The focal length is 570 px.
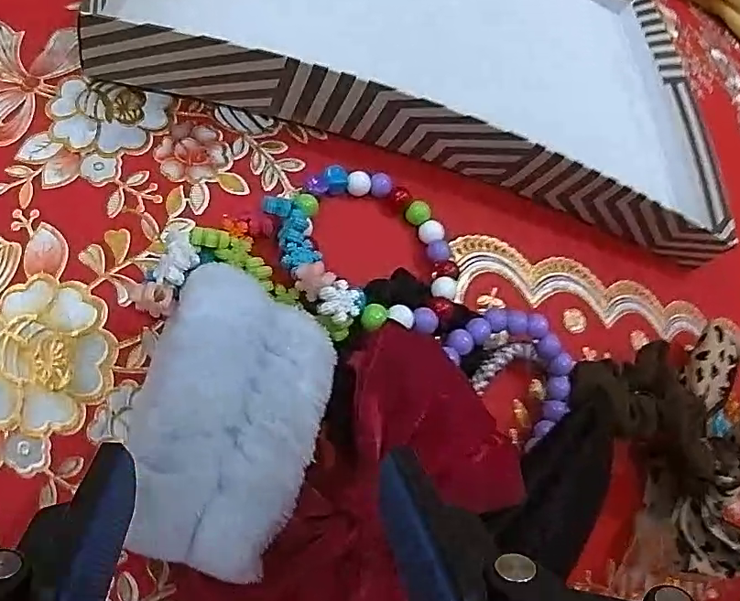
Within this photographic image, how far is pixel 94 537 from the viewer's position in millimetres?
80

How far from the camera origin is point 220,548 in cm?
12.3

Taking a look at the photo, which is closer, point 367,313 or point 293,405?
point 293,405

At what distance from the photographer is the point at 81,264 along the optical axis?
17.0 centimetres

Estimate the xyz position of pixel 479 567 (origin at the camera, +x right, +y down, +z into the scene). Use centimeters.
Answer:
(1.9, 4.2, 8.2)

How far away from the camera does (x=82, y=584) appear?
7.1 cm

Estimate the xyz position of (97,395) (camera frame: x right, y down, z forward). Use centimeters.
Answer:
(-8.4, 3.0, 15.9)

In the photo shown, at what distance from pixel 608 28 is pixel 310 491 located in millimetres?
380

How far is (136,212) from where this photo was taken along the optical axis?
183mm

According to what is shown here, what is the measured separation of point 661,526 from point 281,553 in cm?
18.7

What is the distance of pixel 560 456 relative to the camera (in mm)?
171

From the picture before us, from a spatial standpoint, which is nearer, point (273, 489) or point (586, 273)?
point (273, 489)

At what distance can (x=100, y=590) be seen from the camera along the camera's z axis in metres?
0.079

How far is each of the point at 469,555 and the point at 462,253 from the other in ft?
0.514

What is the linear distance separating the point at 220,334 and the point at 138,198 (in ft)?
0.249

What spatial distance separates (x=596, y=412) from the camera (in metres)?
0.180

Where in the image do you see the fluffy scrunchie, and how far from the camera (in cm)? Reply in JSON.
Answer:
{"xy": [230, 428], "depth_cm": 13.2}

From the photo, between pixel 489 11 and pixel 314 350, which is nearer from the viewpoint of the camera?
pixel 314 350
